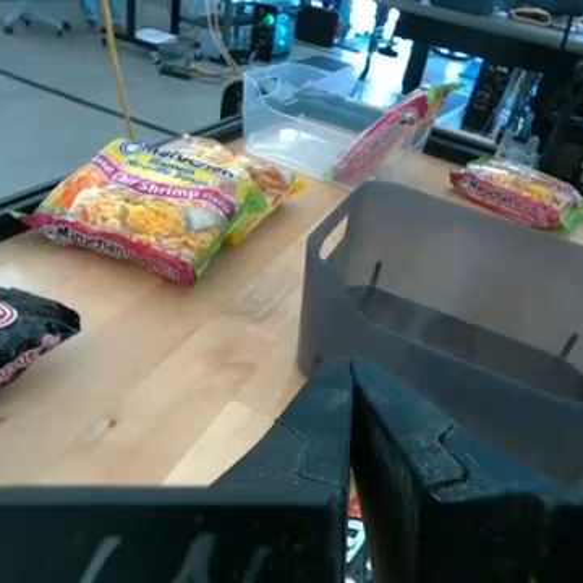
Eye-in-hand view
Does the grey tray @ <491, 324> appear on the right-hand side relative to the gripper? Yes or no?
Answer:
Yes.
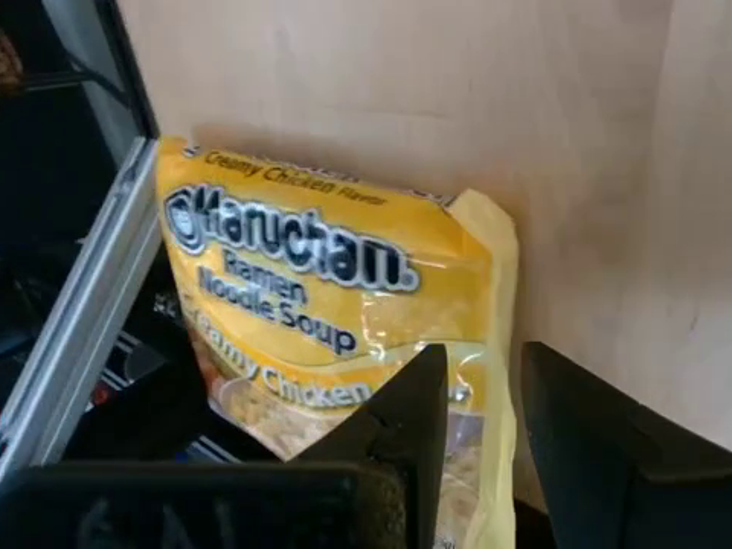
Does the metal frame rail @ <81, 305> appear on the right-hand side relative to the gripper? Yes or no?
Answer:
No.
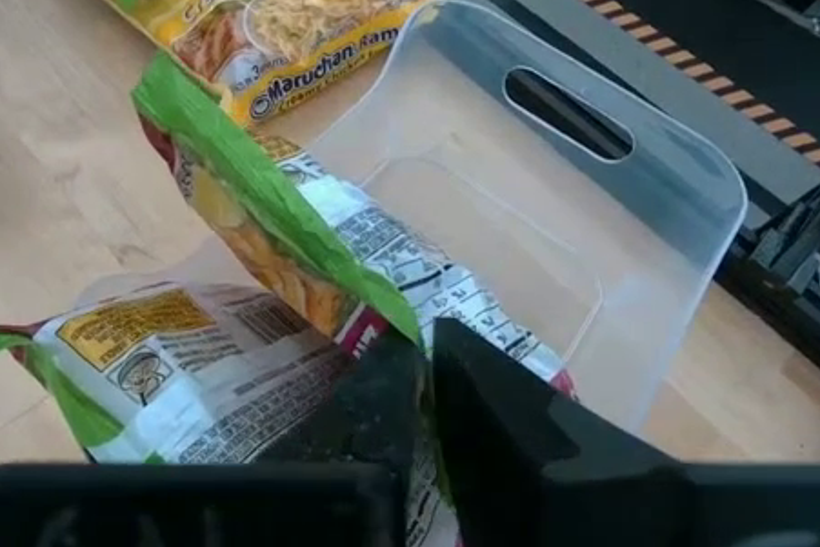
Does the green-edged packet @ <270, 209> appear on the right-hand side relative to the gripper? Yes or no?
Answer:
No.
